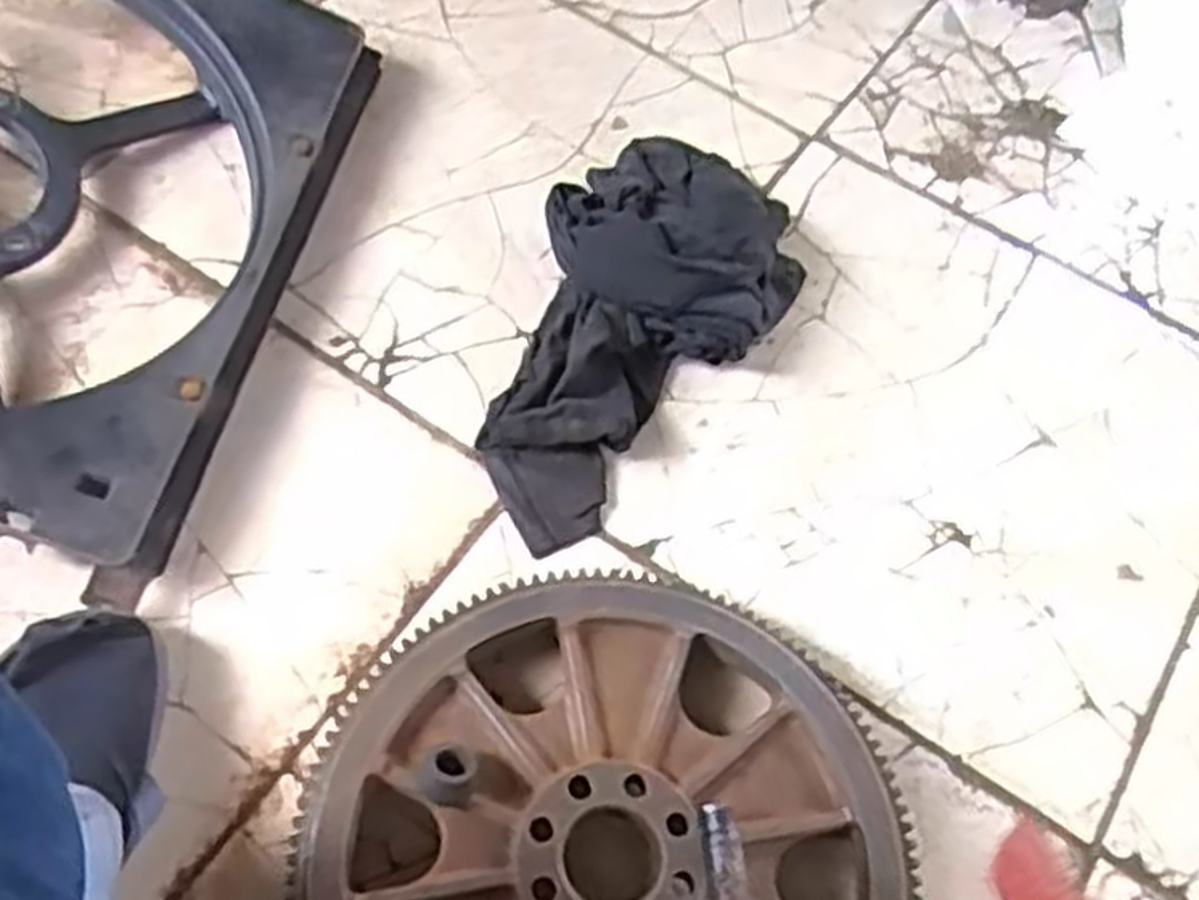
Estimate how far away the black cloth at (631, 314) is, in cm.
79.8
